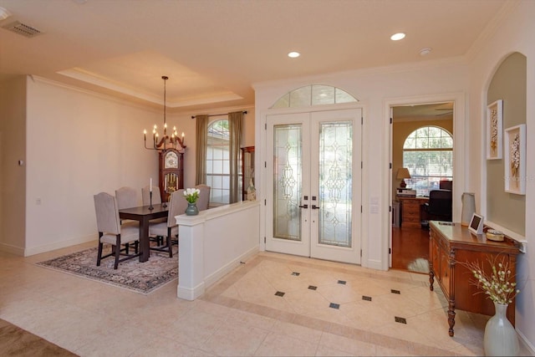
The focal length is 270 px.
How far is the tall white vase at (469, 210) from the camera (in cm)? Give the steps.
Edge pixels: (468, 192), (467, 225)
Actual size: about 38.0 cm
Size in the image = sqrt((468 - 467)^2 + (225 - 192)^2) = 33 px
Depth = focal length * actual size / size in the image = 270 * 38.0 / 33 = 310.9 cm
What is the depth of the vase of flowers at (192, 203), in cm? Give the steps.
Edge pixels: (191, 187), (191, 215)
Actual size: about 32.9 cm
Size in the image = 215 - 187 = 28 px
Depth = focal length * actual size / size in the image = 270 * 32.9 / 28 = 317.2 cm
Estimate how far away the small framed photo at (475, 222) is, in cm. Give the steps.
Edge pixels: (475, 213), (475, 234)
Actual size: about 21.1 cm
Size in the image = 234 - 213 = 21 px
Depth = focal length * actual size / size in the image = 270 * 21.1 / 21 = 271.3 cm
